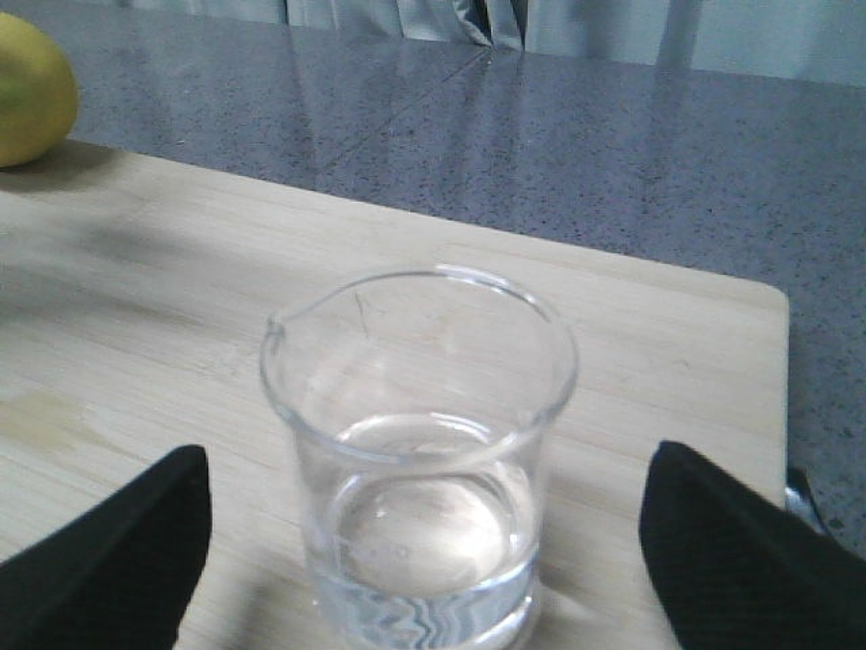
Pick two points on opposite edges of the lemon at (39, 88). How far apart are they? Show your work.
True span ≈ 5.2 cm
Edge pixels: (39, 31), (39, 156)
Span in the image = 156 - 31 = 125 px
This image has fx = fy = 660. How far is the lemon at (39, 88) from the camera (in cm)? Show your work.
Depth = focal length × true span / span in the image = 660 × 5.2 / 125 = 27.5 cm
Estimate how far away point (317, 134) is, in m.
0.393
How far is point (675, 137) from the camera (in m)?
0.392
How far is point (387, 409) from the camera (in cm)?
17.6
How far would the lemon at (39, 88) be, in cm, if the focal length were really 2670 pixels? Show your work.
Depth = focal length × true span / span in the image = 2670 × 5.2 / 125 = 111.1 cm
